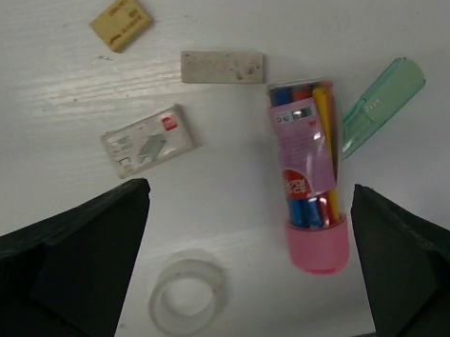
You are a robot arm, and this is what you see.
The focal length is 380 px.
What's larger, the tan block at [120, 25] or the white block at [200, 66]?
a) the white block
b) the tan block
Answer: a
Not the length, the width: how wide is the tan block at [120, 25]? Round it.
Answer: 2 cm
In three-dimensional space, how far apart are the white block at [200, 66] and the tan block at [120, 25]?
a) 11 cm
b) 5 cm
c) 8 cm
Answer: b
